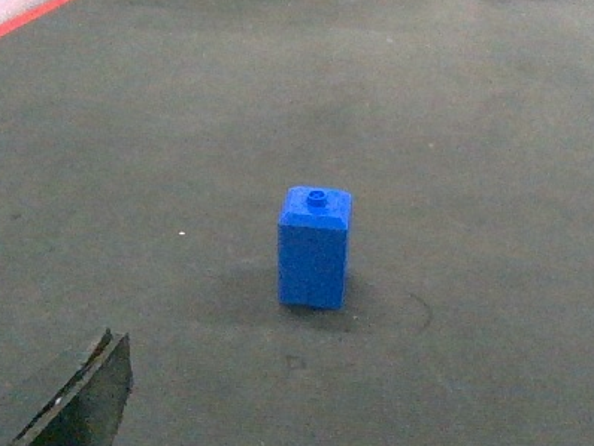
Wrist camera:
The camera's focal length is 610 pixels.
The distance from the camera to the blue block seen at (x=315, y=248) is 39.3 cm.
Point (x=391, y=234) sits 50.1 cm from the camera.
From the viewpoint of this photo, point (x=15, y=100) is 74.1 cm away.
The distance from the camera to point (x=109, y=413) is 9.7 cm.
